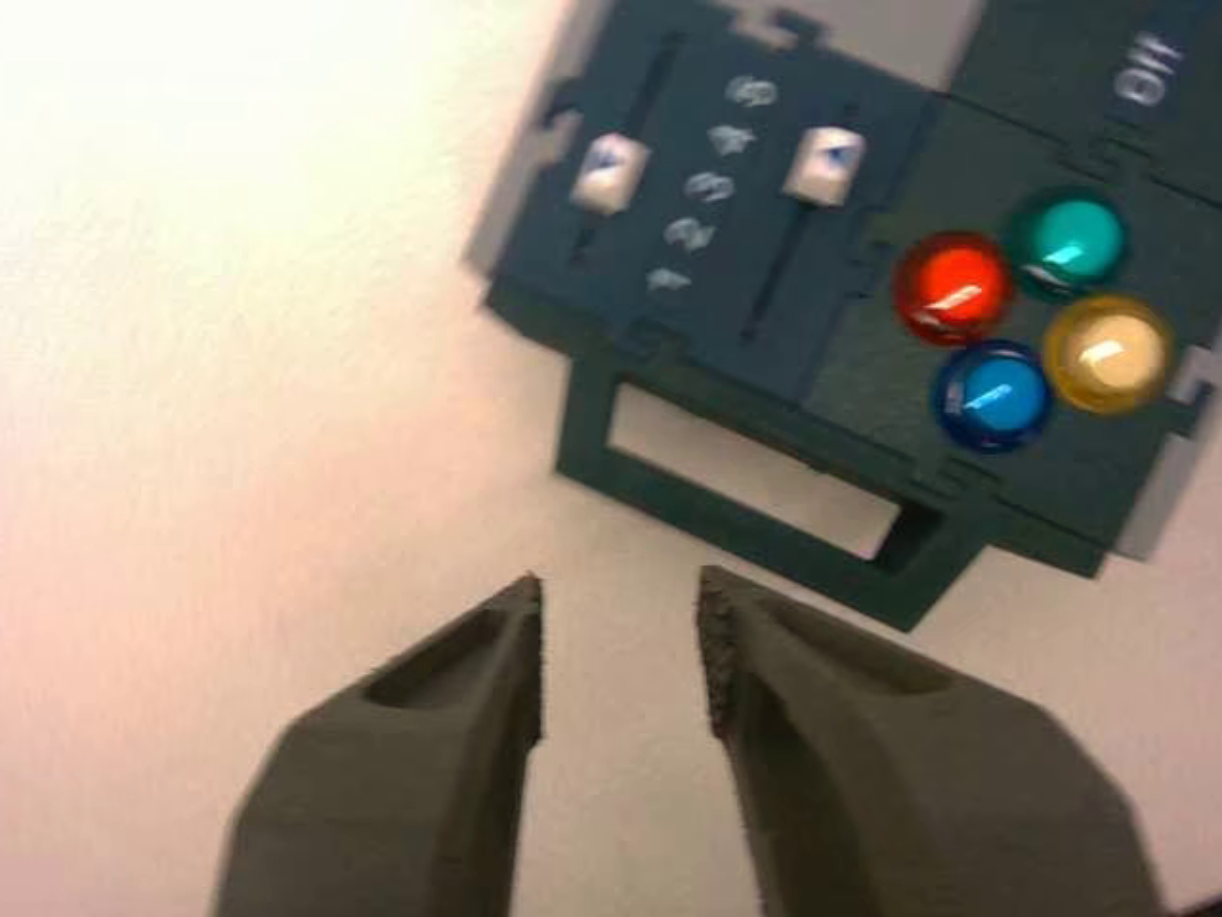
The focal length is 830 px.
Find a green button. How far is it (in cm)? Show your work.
Position in the image: (1077, 230)
Opposite edges: (1030, 234), (1121, 252)
Apparent span = √((1121 - 1030)² + (252 - 234)²) = 93 px
Actual span ≈ 2.5 cm
Depth = focal length × actual span / apparent span = 830 × 2.5 / 93 = 22.3 cm
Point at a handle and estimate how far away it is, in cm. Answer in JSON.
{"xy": [892, 587], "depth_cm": 24.5}
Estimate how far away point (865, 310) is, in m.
0.242
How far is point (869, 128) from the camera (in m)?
0.240
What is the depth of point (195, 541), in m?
0.357
